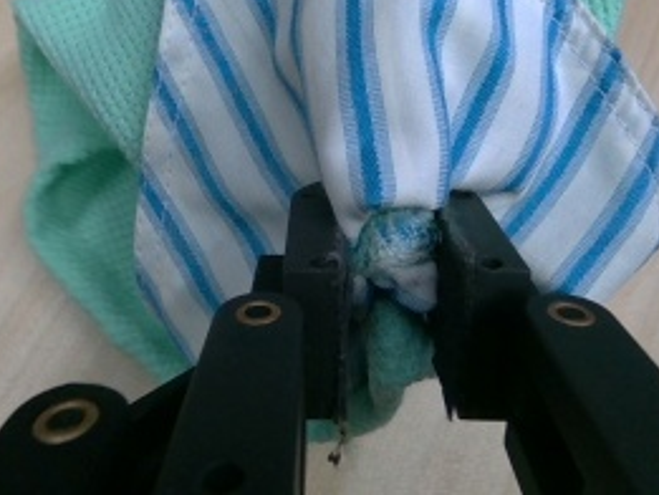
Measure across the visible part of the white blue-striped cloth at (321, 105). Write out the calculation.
True size ~ 9.2 cm
Endpoints: (147, 131), (622, 61)
Size in pixels = sqrt((622 - 147)**2 + (131 - 61)**2) = 480 px
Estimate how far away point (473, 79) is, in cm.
9.6
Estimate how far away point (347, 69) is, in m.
0.091
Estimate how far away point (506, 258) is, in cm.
7.8
